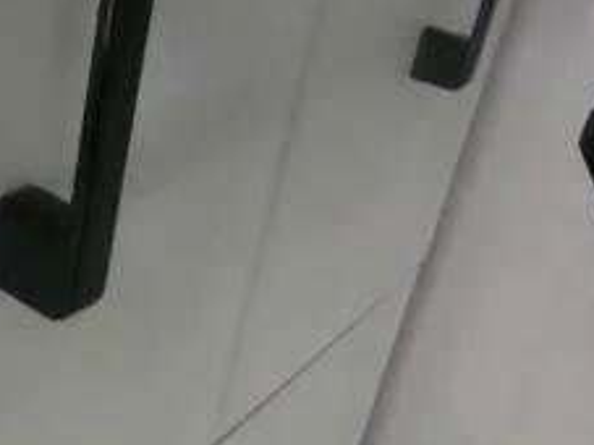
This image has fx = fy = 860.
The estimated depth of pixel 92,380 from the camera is 0.244m.
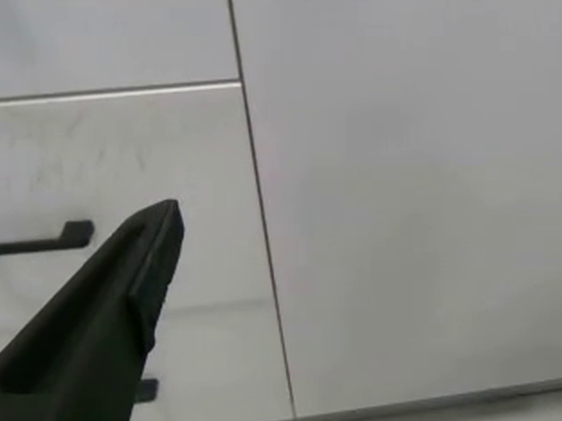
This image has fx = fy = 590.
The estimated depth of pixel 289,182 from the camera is 0.478m.
